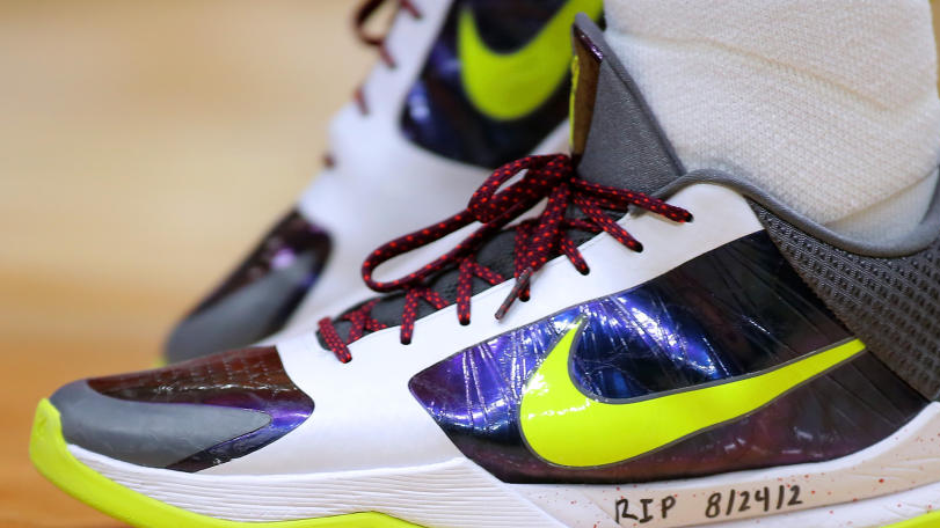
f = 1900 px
The range from the camera to the iridescent purple overlay at [678, 356] is 58 centimeters.
In real life, the iridescent purple overlay at [678, 356] is about 16 centimeters long.
From the viewpoint of this photo, the shoelace at [492, 220] is 62 centimeters away.
